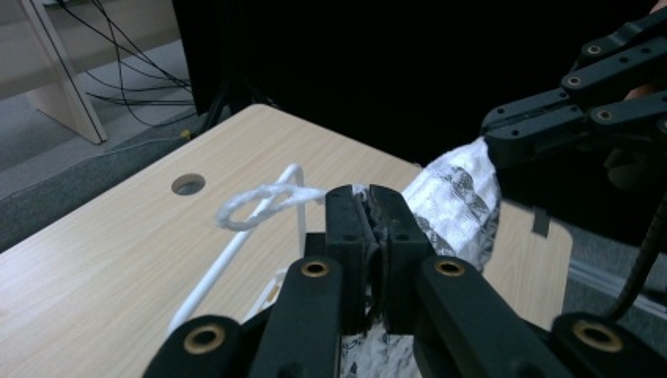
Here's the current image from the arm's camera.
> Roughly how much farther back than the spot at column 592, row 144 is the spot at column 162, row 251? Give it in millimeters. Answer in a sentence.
Along the viewing axis, the spot at column 162, row 251 lies beyond the spot at column 592, row 144 by 274 millimetres.
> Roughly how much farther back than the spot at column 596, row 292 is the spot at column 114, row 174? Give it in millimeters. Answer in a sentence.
Along the viewing axis, the spot at column 114, row 174 lies beyond the spot at column 596, row 292 by 261 millimetres.
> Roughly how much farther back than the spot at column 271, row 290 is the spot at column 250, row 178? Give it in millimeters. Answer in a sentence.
Along the viewing axis, the spot at column 250, row 178 lies beyond the spot at column 271, row 290 by 151 millimetres.
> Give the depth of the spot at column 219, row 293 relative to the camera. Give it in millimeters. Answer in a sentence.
Along the camera's viewing axis, the spot at column 219, row 293 is 390 millimetres out.
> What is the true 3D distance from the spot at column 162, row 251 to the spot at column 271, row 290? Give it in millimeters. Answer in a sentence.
Measured in 3D, the distance from the spot at column 162, row 251 to the spot at column 271, row 290 is 157 millimetres.
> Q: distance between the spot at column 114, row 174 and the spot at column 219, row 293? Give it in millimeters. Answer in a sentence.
A string stretched from the spot at column 114, row 174 to the spot at column 219, row 293 would measure 1316 millimetres.
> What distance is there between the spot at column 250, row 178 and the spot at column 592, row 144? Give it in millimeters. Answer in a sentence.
The estimated distance from the spot at column 592, row 144 to the spot at column 250, row 178 is 452 millimetres.
